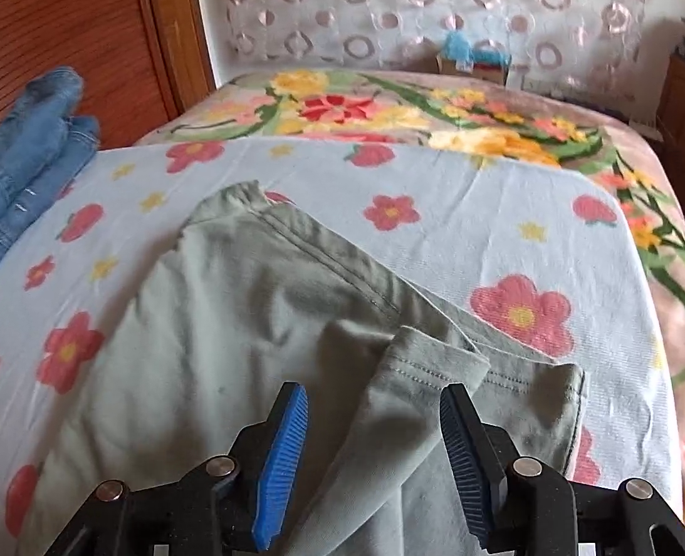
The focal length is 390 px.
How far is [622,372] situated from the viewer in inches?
6.77

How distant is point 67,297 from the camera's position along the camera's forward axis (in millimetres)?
253

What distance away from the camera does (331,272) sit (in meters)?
0.22

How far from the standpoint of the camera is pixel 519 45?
144.3 cm

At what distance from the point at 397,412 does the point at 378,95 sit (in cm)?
110.0

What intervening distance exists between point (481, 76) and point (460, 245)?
153.7 centimetres

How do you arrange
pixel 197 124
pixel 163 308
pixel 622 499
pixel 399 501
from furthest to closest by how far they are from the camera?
pixel 197 124 → pixel 163 308 → pixel 399 501 → pixel 622 499

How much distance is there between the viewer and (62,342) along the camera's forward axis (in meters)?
0.22

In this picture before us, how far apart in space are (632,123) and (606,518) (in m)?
1.99

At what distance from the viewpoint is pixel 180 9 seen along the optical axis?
160.4cm

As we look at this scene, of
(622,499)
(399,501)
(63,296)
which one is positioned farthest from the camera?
(63,296)

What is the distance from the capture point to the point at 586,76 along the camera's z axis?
4.521 ft

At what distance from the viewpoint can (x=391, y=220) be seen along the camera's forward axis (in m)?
0.27

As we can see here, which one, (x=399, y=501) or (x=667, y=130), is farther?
(x=667, y=130)

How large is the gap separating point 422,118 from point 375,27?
1019mm

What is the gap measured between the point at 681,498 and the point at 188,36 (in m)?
2.38

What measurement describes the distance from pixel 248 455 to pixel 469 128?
3.287ft

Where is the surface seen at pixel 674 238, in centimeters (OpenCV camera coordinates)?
(64.1, -8.9, 57.4)

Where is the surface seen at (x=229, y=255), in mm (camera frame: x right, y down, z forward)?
(-70, -14, 241)

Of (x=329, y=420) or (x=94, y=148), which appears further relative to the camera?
(x=94, y=148)

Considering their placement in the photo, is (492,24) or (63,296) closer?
(63,296)

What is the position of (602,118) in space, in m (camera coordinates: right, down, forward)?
(0.819, -0.529, 1.003)

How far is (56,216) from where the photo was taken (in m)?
0.33
